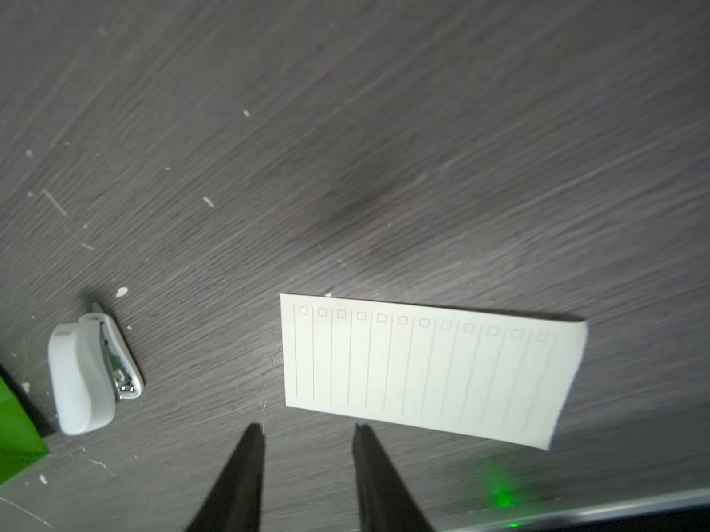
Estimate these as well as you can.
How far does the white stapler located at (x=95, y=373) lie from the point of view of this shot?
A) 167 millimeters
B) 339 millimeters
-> A
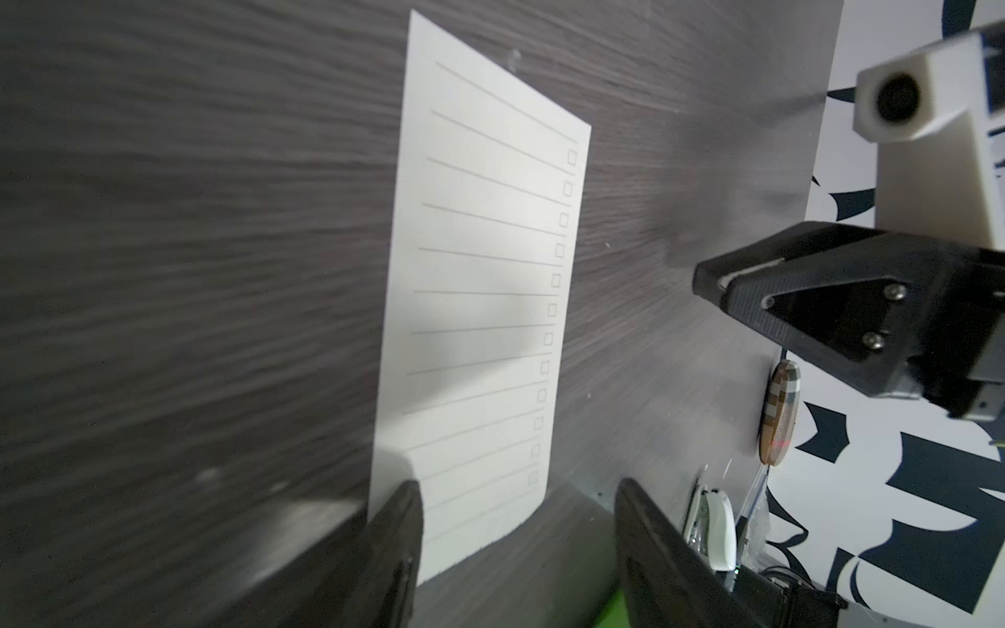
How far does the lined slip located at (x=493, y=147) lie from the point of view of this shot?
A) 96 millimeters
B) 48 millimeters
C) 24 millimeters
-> A
